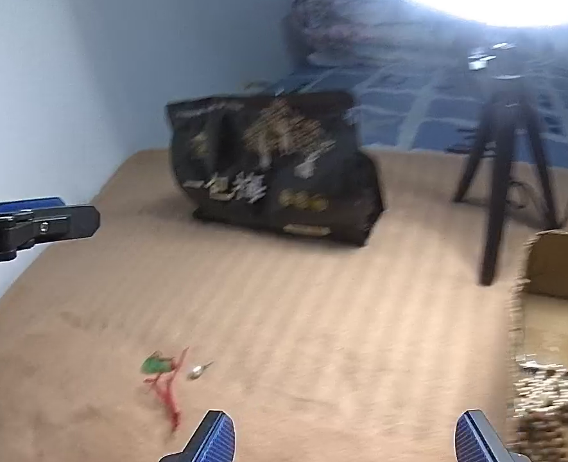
Give the depth of pixel 110,347 relative to the camera. Report lengths in m. Tell me briefly. That's 0.345 meters.
For the log: distance between pixel 284,163 and pixel 132,259? Report lengths in m. Tell me briefly. roughly 0.217 meters
camera-to-pixel 111,35 minus camera-to-pixel 532,407? Report lengths in m. Tell me briefly. by 0.420 meters
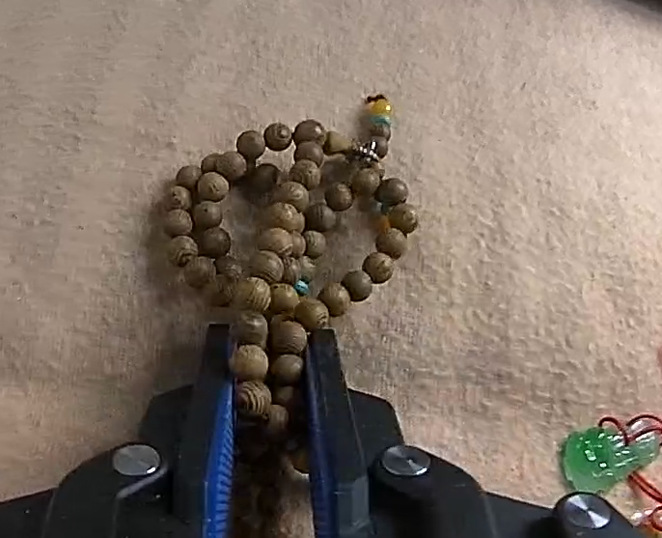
Give the depth of pixel 95,75 relative to the camera. Report lengths in m. Tell me briefly. That's 0.141 meters.
For the log: distance between pixel 357,255 and pixel 96,295? Report lengths in m. Tell me briefly. roughly 0.060 meters
camera-to-pixel 483,96 minus camera-to-pixel 460,368? Report lengths in m. Tell me briefly. by 0.032 meters
